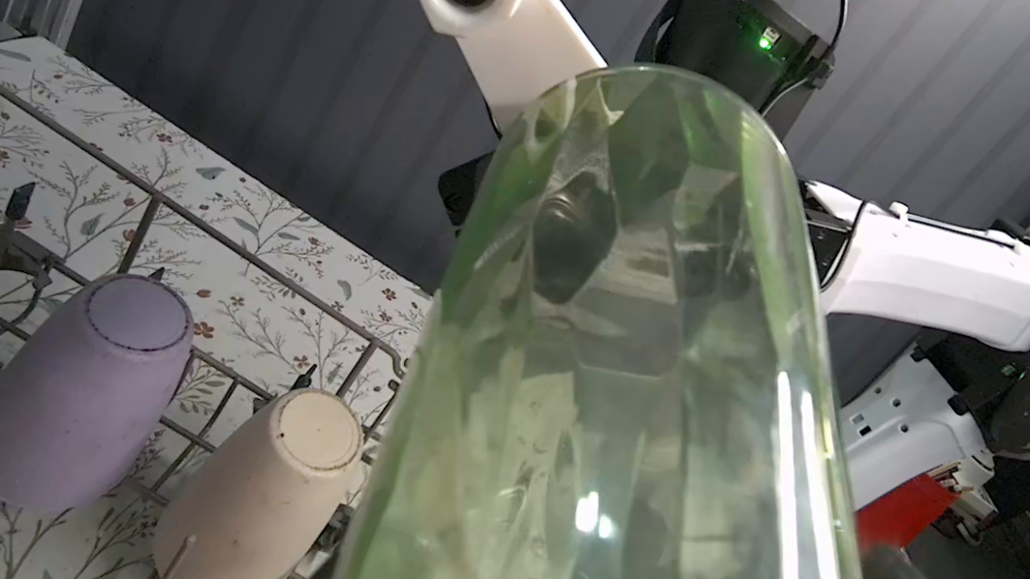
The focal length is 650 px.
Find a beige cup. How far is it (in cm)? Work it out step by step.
Pixel: (257, 503)
Edge pixels: (212, 455), (310, 546)
Span in pixels = √((310 - 212)² + (546 - 455)²) = 134 px
Actual span ≈ 6.8 cm
Distance from the camera = focal length · actual span / span in pixels = 650 · 6.8 / 134 = 33.0 cm
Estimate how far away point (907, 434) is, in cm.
45.3
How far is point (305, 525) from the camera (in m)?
0.343
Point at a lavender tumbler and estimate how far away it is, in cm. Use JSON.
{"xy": [63, 422], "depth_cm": 31.8}
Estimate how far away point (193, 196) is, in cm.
63.0
